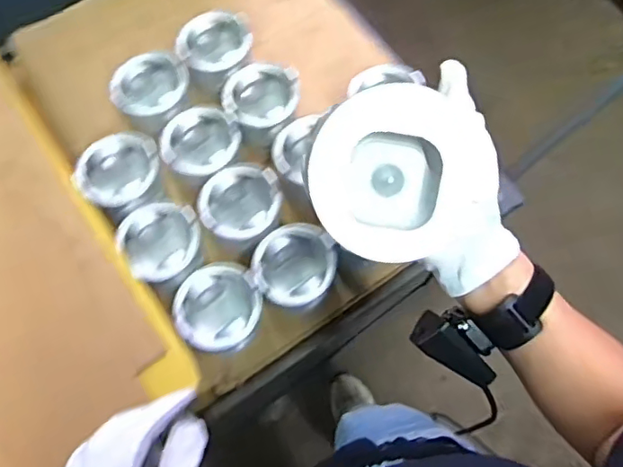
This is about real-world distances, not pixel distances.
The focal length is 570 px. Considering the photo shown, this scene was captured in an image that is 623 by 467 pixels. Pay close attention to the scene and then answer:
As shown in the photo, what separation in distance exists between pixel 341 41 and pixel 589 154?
88.9 centimetres

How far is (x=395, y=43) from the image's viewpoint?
189.4 cm

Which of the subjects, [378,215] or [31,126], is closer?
[378,215]

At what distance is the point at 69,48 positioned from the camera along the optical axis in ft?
3.01

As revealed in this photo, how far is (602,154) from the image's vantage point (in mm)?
1553

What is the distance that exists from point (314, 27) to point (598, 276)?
0.97 metres

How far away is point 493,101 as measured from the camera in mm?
1891

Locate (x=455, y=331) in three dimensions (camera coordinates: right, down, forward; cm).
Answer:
(10.9, 7.5, 43.4)

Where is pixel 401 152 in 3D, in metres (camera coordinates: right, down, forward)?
(0.055, -0.050, 0.351)

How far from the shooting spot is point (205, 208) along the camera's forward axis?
2.408 feet

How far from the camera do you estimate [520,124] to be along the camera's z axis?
1.86 m

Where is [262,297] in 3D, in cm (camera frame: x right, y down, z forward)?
(-6.0, 7.9, 70.5)

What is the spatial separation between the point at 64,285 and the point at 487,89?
1578 millimetres

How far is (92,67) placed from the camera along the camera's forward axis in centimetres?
93.1

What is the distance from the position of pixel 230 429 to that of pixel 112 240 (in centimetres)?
92.8

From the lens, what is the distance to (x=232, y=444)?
148.2cm

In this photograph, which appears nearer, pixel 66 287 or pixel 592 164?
pixel 66 287

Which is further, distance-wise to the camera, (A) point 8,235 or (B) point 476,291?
(A) point 8,235

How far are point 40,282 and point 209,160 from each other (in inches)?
10.53

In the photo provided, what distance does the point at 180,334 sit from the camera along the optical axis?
0.67 metres

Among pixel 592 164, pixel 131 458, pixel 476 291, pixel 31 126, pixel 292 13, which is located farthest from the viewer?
pixel 592 164

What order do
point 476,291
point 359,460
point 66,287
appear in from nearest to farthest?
point 476,291 < point 359,460 < point 66,287

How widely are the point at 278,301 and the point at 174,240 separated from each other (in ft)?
0.61
